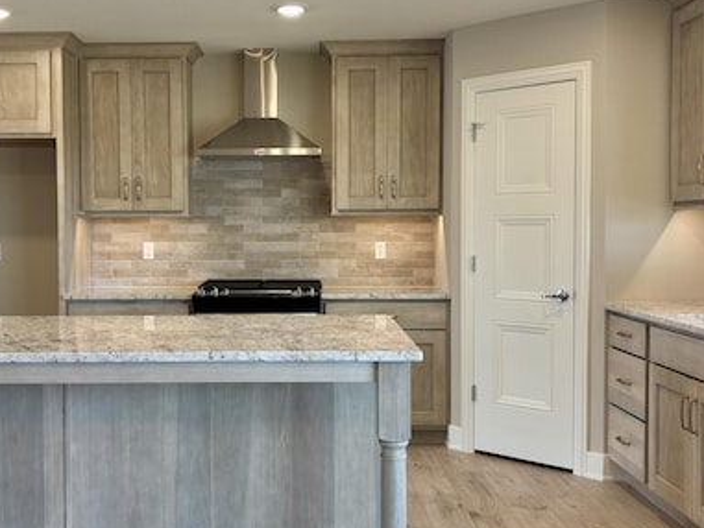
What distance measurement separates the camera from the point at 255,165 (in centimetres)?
511

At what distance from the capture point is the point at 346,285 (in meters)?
5.15

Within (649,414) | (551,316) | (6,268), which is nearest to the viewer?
(649,414)

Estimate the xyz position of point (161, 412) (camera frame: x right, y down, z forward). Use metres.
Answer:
(-0.68, 0.53, 2.74)

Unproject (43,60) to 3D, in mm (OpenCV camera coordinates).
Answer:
(-1801, -1193, 4414)

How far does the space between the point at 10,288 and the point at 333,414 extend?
3133 mm

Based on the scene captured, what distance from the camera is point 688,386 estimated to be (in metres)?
3.23

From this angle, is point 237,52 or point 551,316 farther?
point 237,52

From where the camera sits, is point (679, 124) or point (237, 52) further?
point (237, 52)

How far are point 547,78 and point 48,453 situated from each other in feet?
9.93

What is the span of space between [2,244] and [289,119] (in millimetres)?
2054

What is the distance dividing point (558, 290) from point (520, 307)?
0.24m

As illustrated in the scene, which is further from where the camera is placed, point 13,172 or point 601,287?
point 13,172

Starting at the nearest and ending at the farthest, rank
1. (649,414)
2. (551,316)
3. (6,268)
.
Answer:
(649,414), (551,316), (6,268)

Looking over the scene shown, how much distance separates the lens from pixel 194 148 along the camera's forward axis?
5076 millimetres

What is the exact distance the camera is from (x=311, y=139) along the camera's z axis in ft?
16.8

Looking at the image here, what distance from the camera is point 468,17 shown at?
426 centimetres

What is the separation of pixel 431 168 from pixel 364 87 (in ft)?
2.09

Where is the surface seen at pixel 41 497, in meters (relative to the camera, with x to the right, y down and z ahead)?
(-1.11, 0.83, 2.71)

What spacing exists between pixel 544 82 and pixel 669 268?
3.73 feet

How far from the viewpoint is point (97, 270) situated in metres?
5.11

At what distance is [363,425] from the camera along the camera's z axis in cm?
279

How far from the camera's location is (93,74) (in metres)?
4.71
